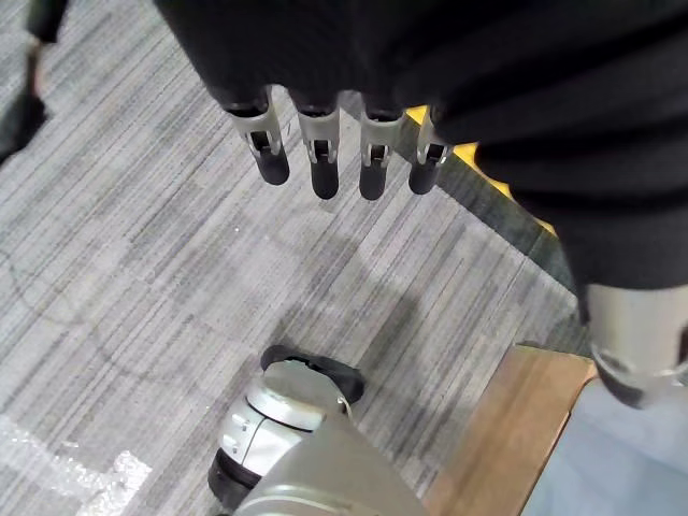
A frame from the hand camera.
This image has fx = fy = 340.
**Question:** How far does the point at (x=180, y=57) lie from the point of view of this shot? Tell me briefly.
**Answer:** About 54.7 cm from the camera.

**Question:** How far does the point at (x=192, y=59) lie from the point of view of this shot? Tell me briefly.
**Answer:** About 7.7 cm from the camera.

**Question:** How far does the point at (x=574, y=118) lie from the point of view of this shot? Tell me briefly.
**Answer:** About 4.9 cm from the camera.

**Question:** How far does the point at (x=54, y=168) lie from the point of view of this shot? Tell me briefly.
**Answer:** About 51.0 cm from the camera.

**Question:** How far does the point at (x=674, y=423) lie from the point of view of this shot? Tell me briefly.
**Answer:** About 37.3 cm from the camera.

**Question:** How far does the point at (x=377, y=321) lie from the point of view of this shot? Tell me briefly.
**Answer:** About 58.7 cm from the camera.

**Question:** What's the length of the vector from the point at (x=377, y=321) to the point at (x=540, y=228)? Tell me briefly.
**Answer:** Roughly 37.2 cm.

